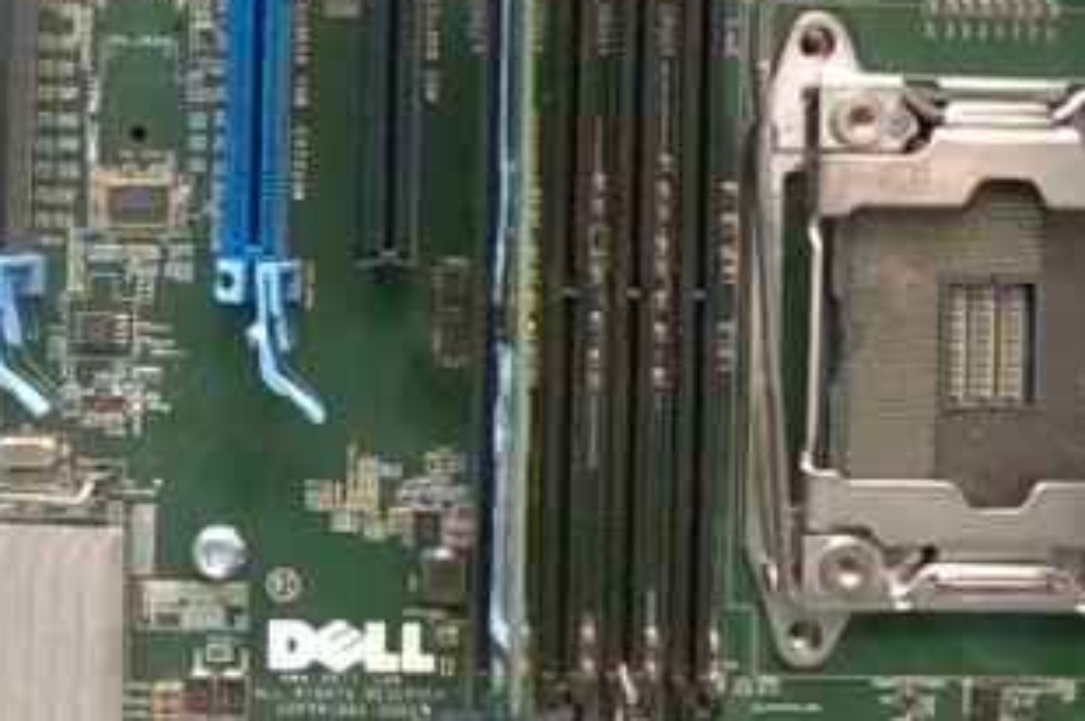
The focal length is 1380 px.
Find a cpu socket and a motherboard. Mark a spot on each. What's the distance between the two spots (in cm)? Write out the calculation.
Cpu socket: pixel (995, 330), depth ~ 21.9 cm
Motherboard: pixel (558, 61), depth ~ 21.8 cm
Gap in the image plane ~ 8.2 cm
Depth gap = 21.9 - 21.8 = 0.1 cm
Distance = sqrt(gap in the image plane**2 + depth gap**2) = sqrt(8.2**2 + 0.1**2) = 8.2 cm
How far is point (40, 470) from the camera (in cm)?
21.9
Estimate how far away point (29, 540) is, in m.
0.211
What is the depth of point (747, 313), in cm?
21.8
